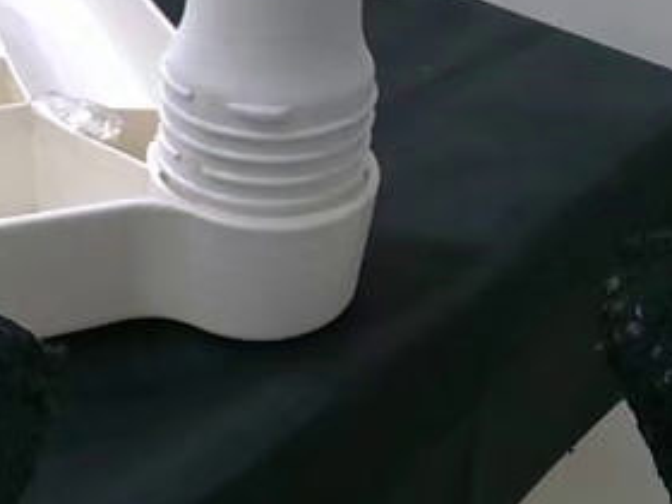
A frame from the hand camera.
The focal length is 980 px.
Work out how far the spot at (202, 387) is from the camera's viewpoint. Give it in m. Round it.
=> 0.24
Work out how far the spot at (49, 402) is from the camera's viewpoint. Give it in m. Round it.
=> 0.10
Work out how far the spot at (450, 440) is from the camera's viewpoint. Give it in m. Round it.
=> 0.29
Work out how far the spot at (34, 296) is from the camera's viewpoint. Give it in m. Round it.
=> 0.23
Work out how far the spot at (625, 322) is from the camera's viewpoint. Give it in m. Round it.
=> 0.10
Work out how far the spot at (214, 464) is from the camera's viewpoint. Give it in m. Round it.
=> 0.22
